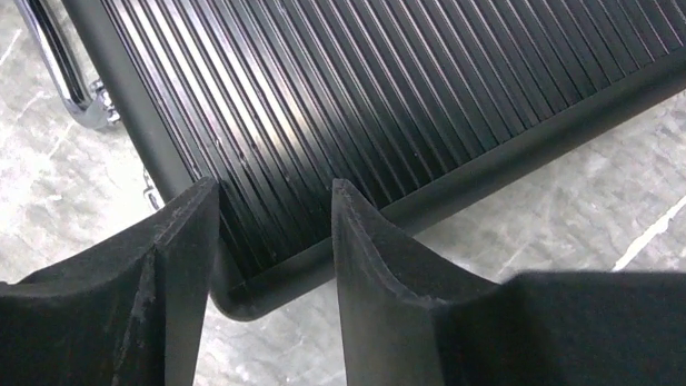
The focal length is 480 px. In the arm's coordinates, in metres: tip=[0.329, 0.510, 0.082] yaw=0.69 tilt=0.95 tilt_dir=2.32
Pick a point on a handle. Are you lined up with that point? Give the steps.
Handle: at (38, 20)
Where the gripper would land if lowered vertically: (274, 189)
Gap right in the image ≈ -0.116 m
Gap up in the image ≈ 0.074 m
Image right, in the arm's axes = (cos(yaw), sin(yaw)) = (cos(0.69), sin(0.69)) = (0.771, 0.637)
Image up, in the arm's axes = (-sin(yaw), cos(yaw)) = (-0.637, 0.771)
Move = gap right × image right + gap up × image up = -0.116 × (0.771, 0.637) + 0.074 × (-0.637, 0.771) = (-0.137, -0.017) m
Goal = tip + move = (0.329, 0.510) + (-0.137, -0.017) = (0.192, 0.493) m
Distance to move = √((-0.137)² + (-0.017)²) = 0.138 m
Lined up (within 0.02 m)? 0.138 ≥ 0.02, so no
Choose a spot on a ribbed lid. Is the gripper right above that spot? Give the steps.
Ribbed lid: at (390, 10)
Where the gripper would land if lowered vertically: (274, 189)
Gap right in the image ≈ 0.037 m
Gap up in the image ≈ 0.058 m
Image right, in the arm's axes = (cos(yaw), sin(yaw)) = (cos(0.69), sin(0.69)) = (0.771, 0.637)
Image up, in the arm's axes = (-sin(yaw), cos(yaw)) = (-0.637, 0.771)
Move = gap right × image right + gap up × image up = 0.037 × (0.771, 0.637) + 0.058 × (-0.637, 0.771) = (-0.008, 0.068) m
Goal = tip + move = (0.329, 0.510) + (-0.008, 0.068) = (0.321, 0.578) m
Distance to move = √((-0.008)² + 0.068²) = 0.068 m
Lined up (within 0.02 m)? 0.068 ≥ 0.02, so no
